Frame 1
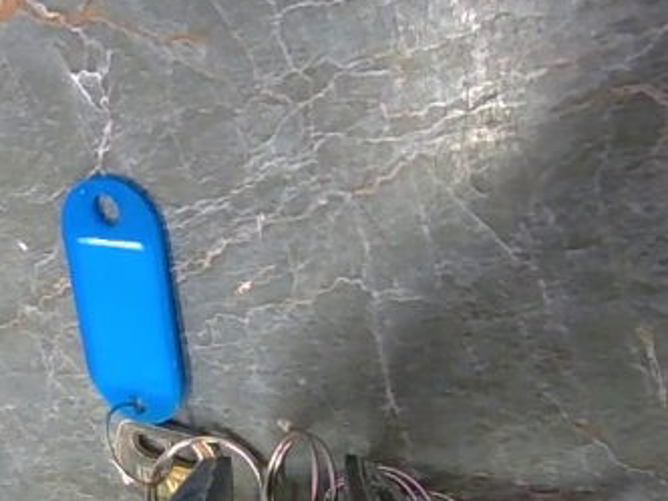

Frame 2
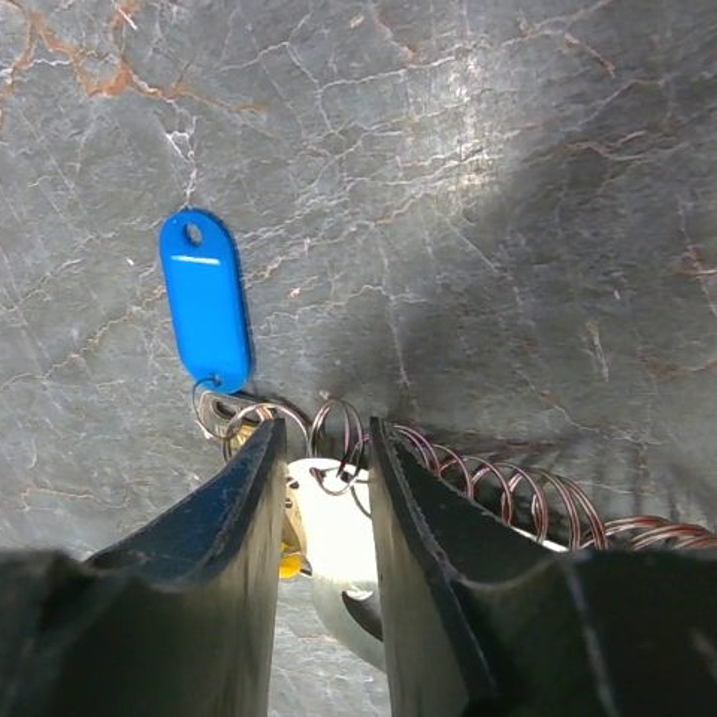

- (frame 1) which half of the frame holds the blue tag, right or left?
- Left
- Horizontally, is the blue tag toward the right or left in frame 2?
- Left
